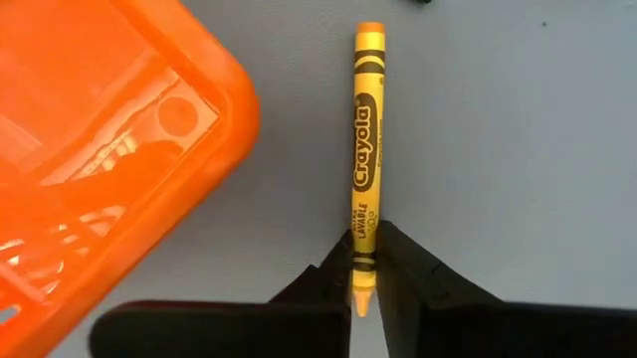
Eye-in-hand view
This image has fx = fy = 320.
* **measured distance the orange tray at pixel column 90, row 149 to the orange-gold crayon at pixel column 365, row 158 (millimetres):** 84
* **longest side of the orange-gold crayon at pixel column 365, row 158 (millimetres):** 91
